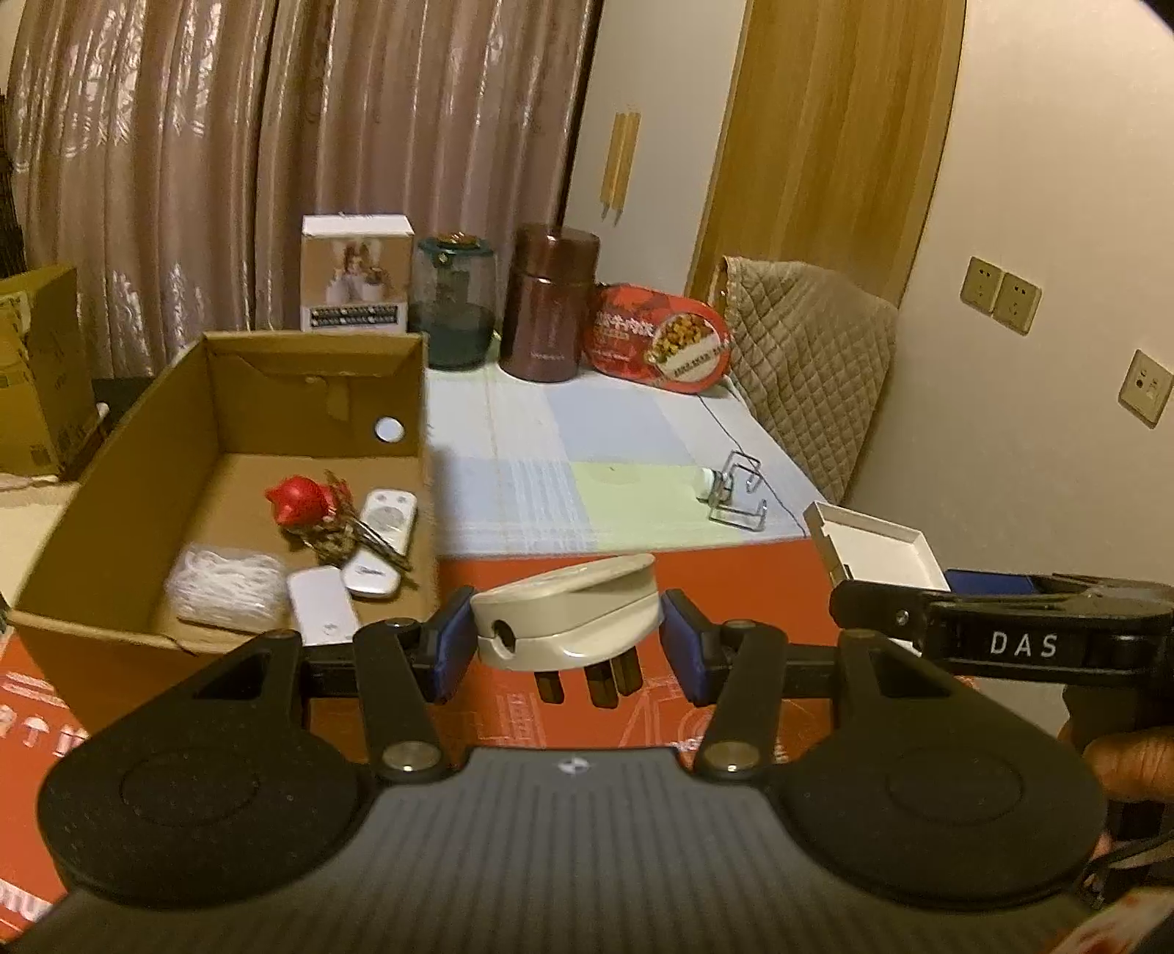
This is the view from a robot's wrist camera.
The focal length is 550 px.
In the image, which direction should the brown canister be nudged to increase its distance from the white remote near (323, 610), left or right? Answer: Right
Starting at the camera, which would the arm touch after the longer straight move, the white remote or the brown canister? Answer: The brown canister
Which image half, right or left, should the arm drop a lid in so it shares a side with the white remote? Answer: Left
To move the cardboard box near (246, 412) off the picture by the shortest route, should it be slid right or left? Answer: Left
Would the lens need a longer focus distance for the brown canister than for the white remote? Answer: Yes
